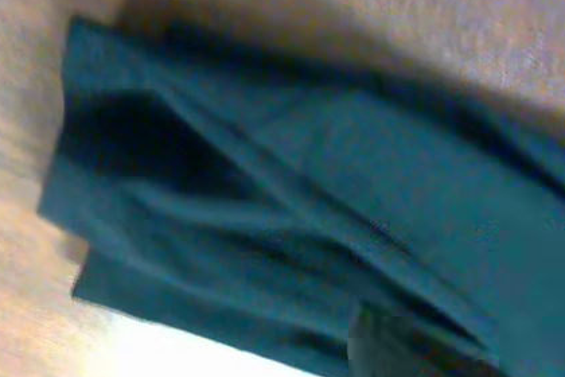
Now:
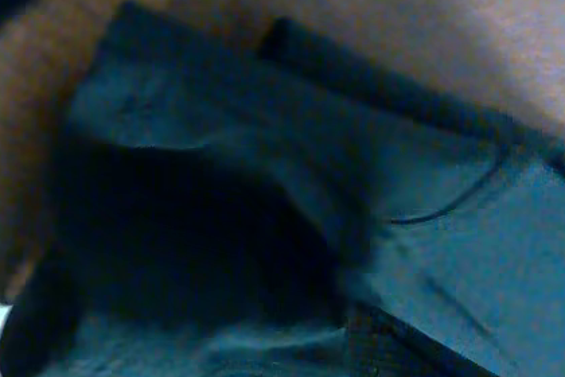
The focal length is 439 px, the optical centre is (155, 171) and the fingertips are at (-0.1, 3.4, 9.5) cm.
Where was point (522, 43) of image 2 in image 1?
[389, 21]
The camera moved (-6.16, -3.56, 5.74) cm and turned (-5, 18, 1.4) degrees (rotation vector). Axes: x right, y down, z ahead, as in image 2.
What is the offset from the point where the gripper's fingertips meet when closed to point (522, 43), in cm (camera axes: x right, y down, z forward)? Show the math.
Match in image 1: (389, 21)
Lens distortion: small
Without the rotation = (389, 21) rotated by (5, -18, -1.4) degrees = (234, -9)
Shift in x = 234 − 522 = -288 px
Pixels from centre = 234 − 155 = 79 px
Depth = (focal length × move right − pixels from centre × move ahead) ÷ shift = (439 × (-6.16) − 79 × 5.74) ÷ (-288) = (-2704.24 − 453.46) ÷ (-288) = -3157.7 ÷ (-288) = 11.0 cm
Right of the camera ≈ 9.4 cm
Down from the camera ≈ -3.2 cm
Offset = (right, down, depth) − fingertips = (9.4, -3.2, 11.0) − (-0.1, 3.4, 9.5) = (9.5, -6.6, 1.5) cm
Is that point where the fingertips would close? no
